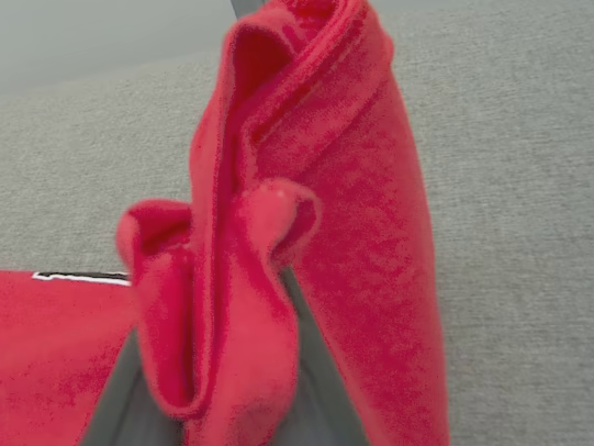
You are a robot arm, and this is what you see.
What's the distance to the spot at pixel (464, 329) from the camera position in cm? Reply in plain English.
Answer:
Roughly 19.1 centimetres.
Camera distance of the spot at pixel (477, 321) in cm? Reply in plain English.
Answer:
Somewhere near 19.2 centimetres.
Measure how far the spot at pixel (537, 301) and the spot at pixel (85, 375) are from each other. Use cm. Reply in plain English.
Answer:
Straight line: 15.5 centimetres.
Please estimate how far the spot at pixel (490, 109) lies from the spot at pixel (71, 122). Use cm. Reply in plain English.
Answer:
approx 24.8 centimetres
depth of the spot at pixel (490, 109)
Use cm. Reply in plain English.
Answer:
It's roughly 25.9 centimetres from the lens.
